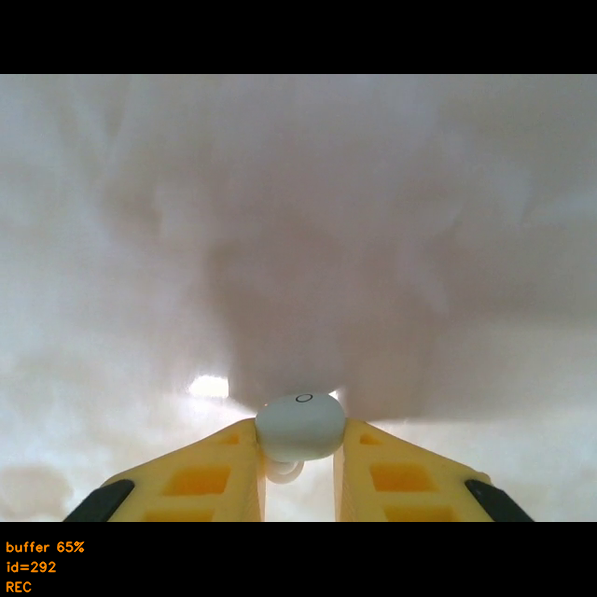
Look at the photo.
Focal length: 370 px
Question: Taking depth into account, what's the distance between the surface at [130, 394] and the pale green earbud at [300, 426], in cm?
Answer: 5.1cm

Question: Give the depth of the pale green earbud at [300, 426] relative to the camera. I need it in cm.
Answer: 8.4cm

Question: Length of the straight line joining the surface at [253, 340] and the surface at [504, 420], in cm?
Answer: 6.8cm

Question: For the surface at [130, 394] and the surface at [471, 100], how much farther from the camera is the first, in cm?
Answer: 3.3cm

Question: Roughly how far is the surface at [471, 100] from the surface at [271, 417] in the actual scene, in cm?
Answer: 7.8cm

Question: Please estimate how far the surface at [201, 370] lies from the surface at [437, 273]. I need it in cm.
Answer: 6.4cm

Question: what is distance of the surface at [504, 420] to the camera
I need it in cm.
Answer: 9.5cm

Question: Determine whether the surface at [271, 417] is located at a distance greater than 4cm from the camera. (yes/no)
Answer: Yes

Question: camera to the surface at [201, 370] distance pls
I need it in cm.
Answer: 9.7cm

